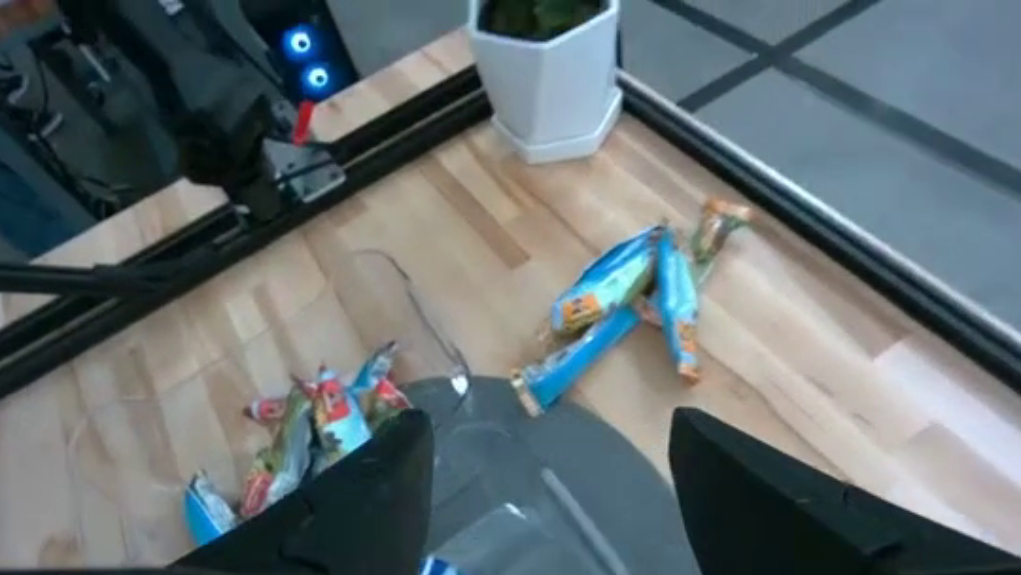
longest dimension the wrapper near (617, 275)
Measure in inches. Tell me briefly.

The object referred to as the wrapper near (617, 275) is roughly 4.1 in long.

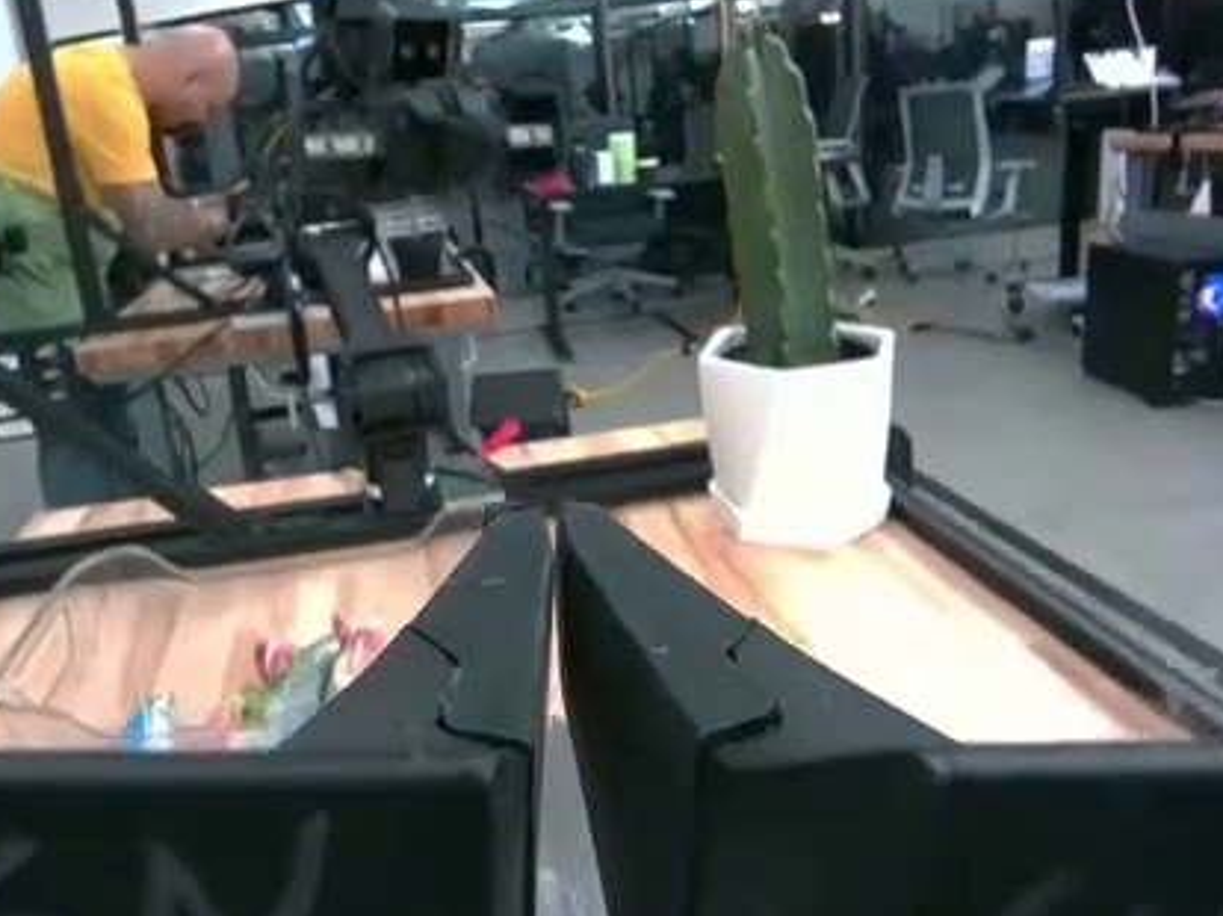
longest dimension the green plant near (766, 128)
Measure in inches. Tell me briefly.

The object referred to as the green plant near (766, 128) is roughly 9.2 in long.

